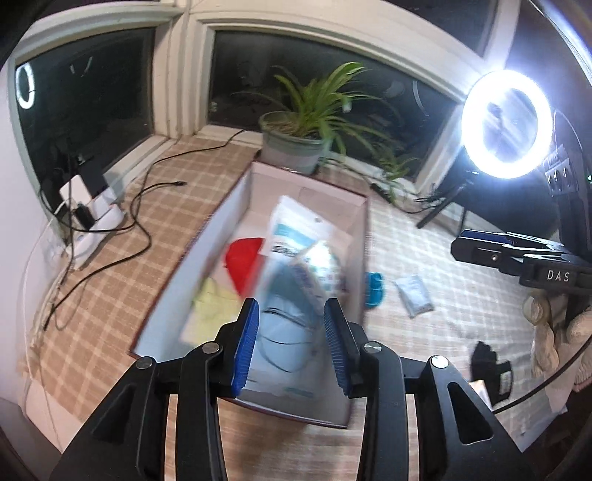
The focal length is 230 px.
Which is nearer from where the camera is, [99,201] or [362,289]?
[362,289]

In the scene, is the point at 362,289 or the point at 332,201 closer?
the point at 362,289

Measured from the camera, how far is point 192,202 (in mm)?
389

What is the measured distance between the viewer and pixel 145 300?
0.256 m

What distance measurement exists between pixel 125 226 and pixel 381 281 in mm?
429

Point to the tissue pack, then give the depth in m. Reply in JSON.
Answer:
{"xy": [318, 266], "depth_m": 0.246}

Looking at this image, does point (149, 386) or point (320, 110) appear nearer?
point (149, 386)

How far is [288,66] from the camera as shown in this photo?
42.0cm

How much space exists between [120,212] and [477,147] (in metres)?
0.688

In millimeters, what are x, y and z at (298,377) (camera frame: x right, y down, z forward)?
(7, 139, 213)

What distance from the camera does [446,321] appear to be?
0.337 m

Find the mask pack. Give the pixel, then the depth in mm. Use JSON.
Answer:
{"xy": [296, 237], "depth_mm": 294}

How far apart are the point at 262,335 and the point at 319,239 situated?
0.156 metres

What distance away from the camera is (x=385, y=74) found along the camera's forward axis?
0.389m

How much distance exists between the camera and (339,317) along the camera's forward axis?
9.7cm

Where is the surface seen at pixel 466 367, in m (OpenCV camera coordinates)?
(0.316, 0.220, 0.277)

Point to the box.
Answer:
(237, 207)

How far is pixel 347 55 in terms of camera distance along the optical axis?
37.6 cm

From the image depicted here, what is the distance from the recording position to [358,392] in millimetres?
64

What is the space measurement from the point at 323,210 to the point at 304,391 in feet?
0.888

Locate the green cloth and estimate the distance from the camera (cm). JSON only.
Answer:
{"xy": [211, 307], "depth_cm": 27.2}
